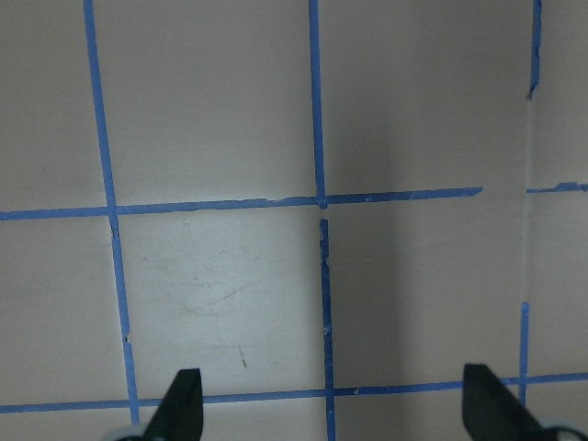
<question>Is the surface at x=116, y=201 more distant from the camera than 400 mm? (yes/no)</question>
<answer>yes</answer>
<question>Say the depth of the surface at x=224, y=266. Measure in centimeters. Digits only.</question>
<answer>49.9</answer>
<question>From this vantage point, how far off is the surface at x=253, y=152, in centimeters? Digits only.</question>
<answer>48.0</answer>
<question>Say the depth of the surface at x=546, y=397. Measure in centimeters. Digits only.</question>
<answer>53.4</answer>
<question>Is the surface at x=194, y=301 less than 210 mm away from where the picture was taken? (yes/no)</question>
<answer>no</answer>
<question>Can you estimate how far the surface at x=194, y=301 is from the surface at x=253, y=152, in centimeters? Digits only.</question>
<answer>18.9</answer>
